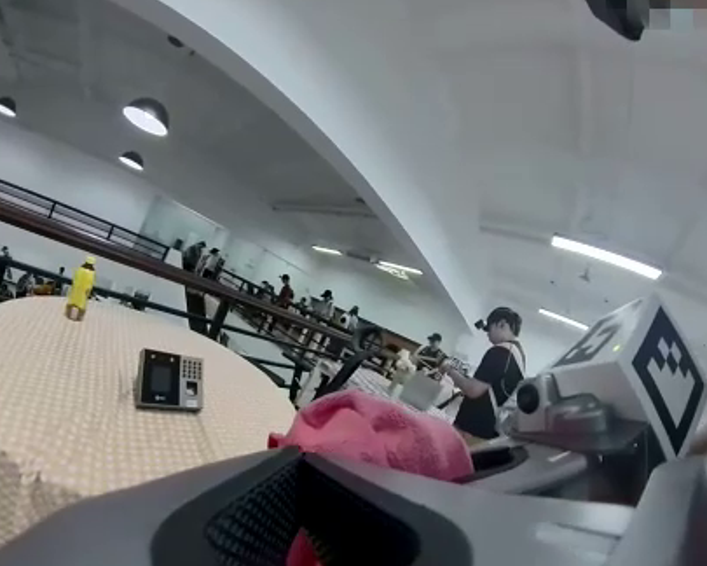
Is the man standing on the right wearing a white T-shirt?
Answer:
No, his T-shirt is black.
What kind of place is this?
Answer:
It is a large indoor room with white walls, ceiling lights, railings and several people working in the background.
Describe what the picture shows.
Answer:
A tilted wide-angle view past a grey gripper shows a bunched pink cloth, a table with a checked cover holding a yellow bottle and a small keypad device, and people in a large white room behind.
What depth does the camera see the cloth at (377, 435) at?
Answer:
0.12 m
